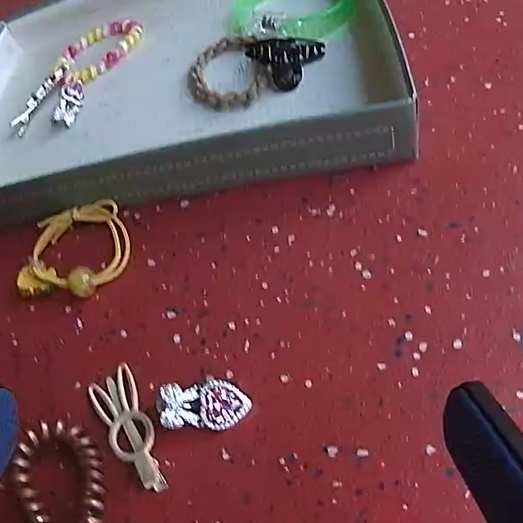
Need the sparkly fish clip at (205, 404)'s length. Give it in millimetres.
Approximately 34 millimetres
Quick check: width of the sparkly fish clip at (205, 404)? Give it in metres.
Approximately 0.019 metres
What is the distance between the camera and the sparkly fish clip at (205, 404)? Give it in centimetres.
Approximately 17.6 centimetres
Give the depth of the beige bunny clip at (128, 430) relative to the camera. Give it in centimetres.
Approximately 18.3 centimetres
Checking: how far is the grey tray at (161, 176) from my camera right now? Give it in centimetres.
Approximately 22.9 centimetres
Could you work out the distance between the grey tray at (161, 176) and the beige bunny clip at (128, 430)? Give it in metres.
Approximately 0.112 metres
